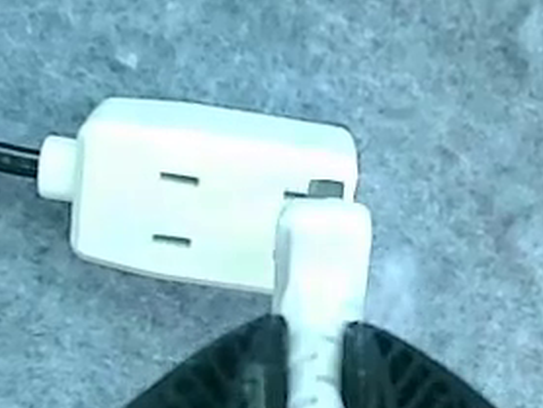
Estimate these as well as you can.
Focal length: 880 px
**Which has more distance from the camera: the plug at pixel [317, 276] or the point at [45, 4]?**
The point at [45, 4]

**Let me know the depth of the outlet socket at pixel [190, 186]. Report lengths in centimeters.**
~16 cm

**Straight-line distance, the outlet socket at pixel [190, 186] to the plug at pixel [317, 276] (centimeters)?**
~4 cm

